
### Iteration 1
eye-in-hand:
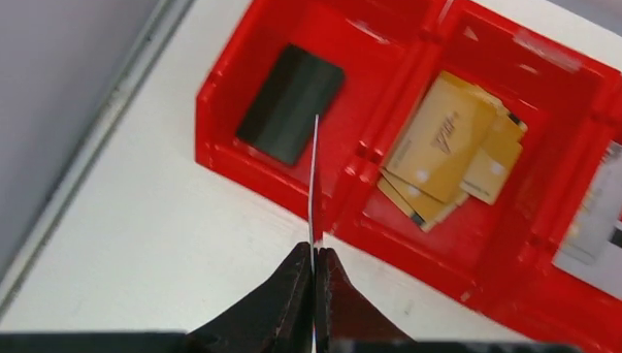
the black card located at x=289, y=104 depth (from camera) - 36.9 cm
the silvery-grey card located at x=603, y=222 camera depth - 32.5 cm

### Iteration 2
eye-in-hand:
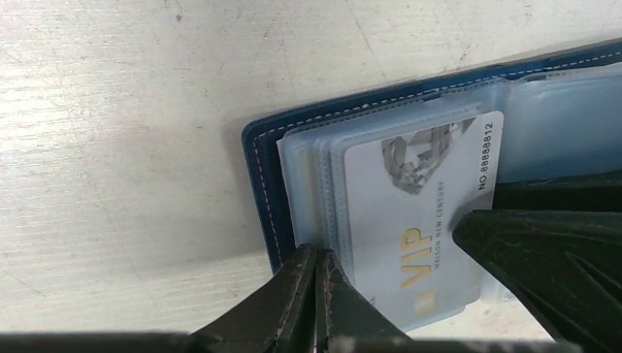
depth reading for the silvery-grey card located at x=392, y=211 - 14.3 cm

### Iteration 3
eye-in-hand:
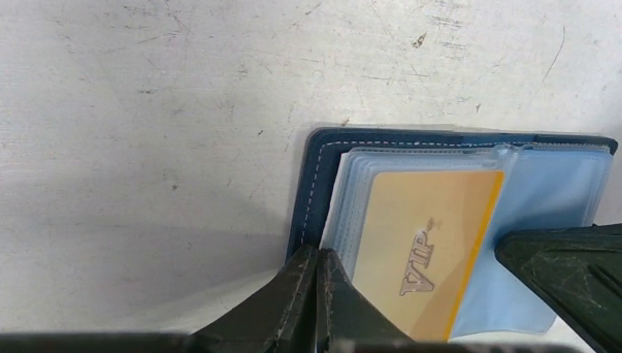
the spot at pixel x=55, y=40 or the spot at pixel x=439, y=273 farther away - the spot at pixel x=439, y=273
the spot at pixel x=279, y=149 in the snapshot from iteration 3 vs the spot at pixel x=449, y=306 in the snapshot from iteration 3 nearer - the spot at pixel x=279, y=149 in the snapshot from iteration 3

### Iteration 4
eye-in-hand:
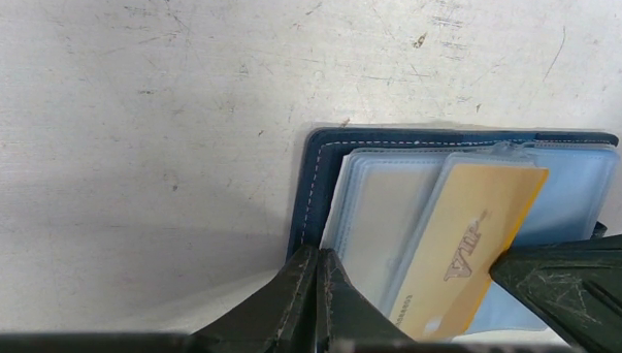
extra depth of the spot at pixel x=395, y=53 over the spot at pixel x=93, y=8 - 3.6 cm
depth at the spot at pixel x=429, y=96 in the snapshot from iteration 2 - 14.3 cm

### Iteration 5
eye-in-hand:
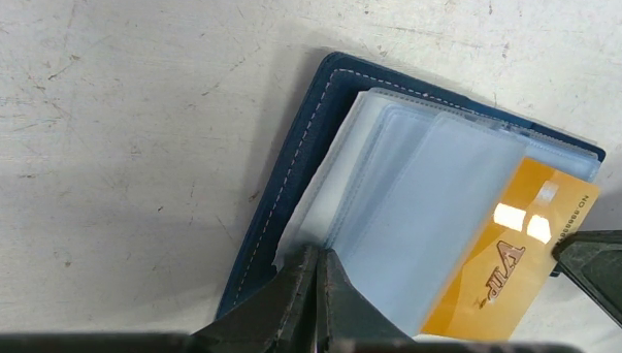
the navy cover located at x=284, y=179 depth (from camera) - 13.3 cm
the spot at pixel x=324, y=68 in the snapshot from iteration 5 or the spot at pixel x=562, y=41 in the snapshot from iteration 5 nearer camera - the spot at pixel x=324, y=68 in the snapshot from iteration 5
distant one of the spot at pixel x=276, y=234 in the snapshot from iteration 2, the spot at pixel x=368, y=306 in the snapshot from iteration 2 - the spot at pixel x=276, y=234 in the snapshot from iteration 2
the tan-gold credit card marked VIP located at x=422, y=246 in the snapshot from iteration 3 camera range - 16.1 cm
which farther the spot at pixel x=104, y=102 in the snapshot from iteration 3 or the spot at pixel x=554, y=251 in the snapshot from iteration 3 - the spot at pixel x=554, y=251 in the snapshot from iteration 3
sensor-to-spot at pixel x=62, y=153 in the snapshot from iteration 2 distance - 12.4 cm
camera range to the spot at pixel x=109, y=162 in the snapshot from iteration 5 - 11.2 cm
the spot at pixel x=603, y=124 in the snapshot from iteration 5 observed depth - 19.5 cm
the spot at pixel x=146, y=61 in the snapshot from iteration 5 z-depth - 10.6 cm
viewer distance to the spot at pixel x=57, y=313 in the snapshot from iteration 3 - 12.3 cm
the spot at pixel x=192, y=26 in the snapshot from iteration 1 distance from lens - 40.6 cm
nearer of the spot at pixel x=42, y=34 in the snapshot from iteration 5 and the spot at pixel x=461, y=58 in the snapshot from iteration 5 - the spot at pixel x=42, y=34 in the snapshot from iteration 5
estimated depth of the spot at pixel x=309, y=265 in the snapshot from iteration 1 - 13.2 cm
